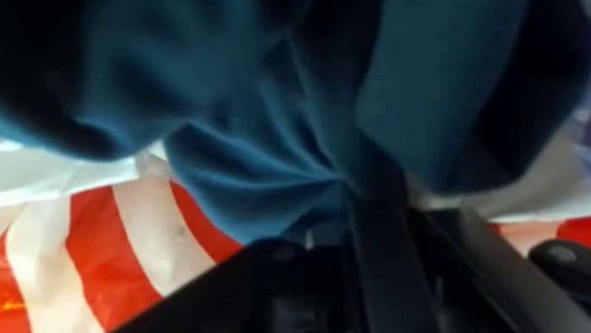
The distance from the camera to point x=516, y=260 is 115 mm.
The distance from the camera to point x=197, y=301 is 104 mm.
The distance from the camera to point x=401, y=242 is 118 mm.
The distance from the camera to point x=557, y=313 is 99 mm.
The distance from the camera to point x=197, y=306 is 102 mm.
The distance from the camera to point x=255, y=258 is 117 mm.
